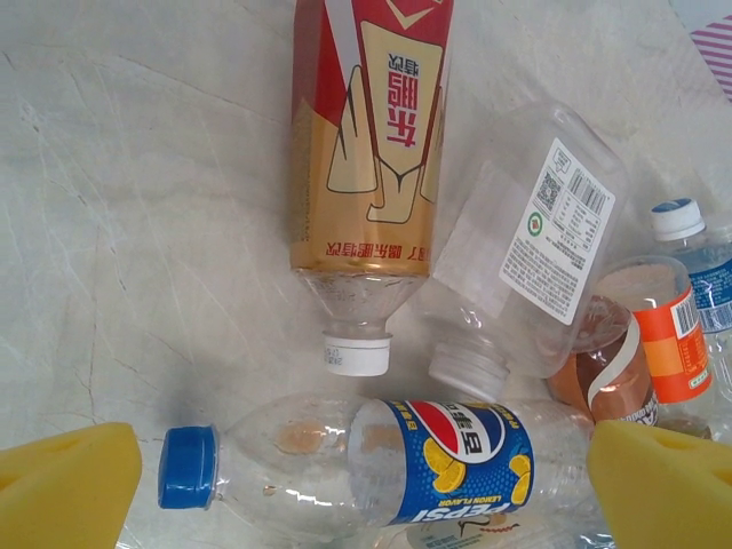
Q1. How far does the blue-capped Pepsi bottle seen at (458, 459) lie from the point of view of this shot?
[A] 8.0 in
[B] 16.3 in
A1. A

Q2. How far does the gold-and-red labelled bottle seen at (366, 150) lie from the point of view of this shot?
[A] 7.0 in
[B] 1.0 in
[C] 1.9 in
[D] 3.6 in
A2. A

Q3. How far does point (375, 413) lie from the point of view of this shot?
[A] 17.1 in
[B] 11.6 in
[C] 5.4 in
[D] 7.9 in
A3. D

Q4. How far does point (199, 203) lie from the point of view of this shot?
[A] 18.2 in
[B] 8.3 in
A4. B

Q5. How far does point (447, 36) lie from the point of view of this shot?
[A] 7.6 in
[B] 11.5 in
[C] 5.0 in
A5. A

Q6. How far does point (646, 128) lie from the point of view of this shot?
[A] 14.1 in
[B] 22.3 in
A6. A

